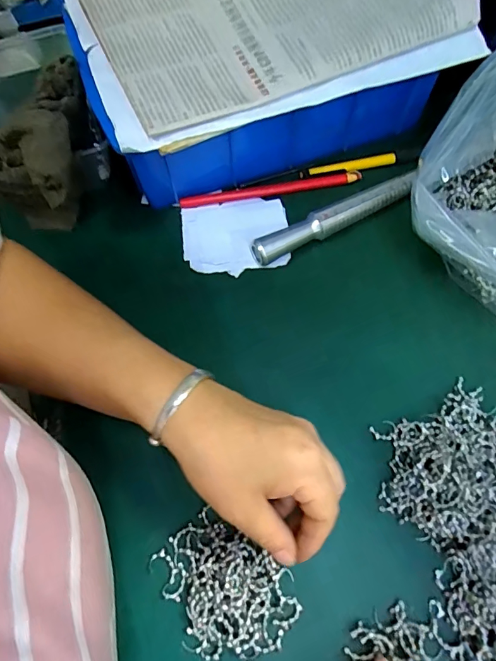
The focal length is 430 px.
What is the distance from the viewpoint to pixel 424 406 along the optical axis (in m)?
0.319

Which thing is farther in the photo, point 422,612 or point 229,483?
point 422,612

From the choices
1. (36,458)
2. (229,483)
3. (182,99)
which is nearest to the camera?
(36,458)

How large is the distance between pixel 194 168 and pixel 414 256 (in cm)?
20.4

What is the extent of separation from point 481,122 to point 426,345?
0.160 metres

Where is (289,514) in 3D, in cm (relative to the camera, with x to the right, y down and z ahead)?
(2.6, 11.8, 27.3)

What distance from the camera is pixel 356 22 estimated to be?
1.069 feet

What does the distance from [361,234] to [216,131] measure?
154 mm

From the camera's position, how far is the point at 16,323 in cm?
24.0

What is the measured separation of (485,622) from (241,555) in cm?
15.2

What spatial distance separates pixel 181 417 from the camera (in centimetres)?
22.6

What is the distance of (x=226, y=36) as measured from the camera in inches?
13.06

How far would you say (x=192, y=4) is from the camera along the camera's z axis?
34.8cm

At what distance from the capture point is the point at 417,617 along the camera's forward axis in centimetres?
26.7

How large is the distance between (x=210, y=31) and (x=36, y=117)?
0.148 m

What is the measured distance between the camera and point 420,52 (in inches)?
12.93

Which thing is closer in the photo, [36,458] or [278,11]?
[36,458]

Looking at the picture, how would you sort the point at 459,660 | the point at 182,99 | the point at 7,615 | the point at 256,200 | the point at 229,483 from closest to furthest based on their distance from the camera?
the point at 7,615, the point at 229,483, the point at 459,660, the point at 182,99, the point at 256,200

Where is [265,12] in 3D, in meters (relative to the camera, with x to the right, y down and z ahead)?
(0.013, -0.247, 0.342)

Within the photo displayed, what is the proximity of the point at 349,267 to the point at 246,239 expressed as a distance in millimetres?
92

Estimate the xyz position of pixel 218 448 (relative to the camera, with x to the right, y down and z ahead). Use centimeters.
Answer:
(-1.5, 6.1, 22.0)

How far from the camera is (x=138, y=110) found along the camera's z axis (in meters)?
0.312

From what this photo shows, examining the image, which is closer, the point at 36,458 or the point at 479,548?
the point at 36,458
